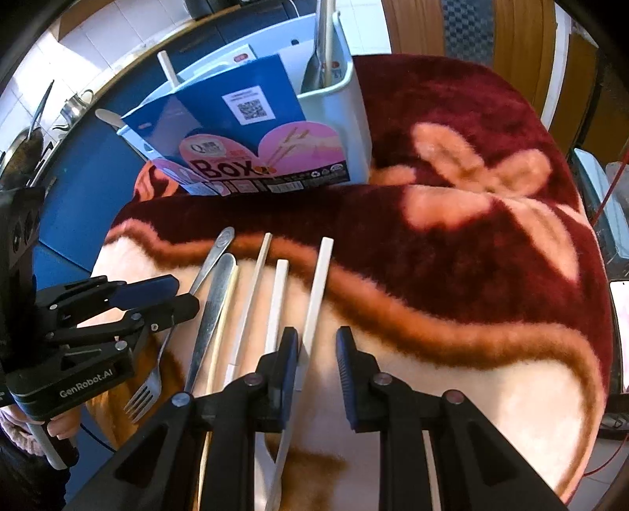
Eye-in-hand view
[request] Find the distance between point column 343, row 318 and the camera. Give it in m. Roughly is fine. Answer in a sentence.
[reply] Point column 343, row 318 sits about 0.13 m away.
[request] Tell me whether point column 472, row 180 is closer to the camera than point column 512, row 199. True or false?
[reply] False
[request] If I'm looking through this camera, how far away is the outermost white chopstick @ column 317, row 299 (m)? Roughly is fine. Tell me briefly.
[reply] Approximately 0.13 m.
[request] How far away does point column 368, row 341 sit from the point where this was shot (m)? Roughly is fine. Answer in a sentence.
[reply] The depth is 0.12 m.
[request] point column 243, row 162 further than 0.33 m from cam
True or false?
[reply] False
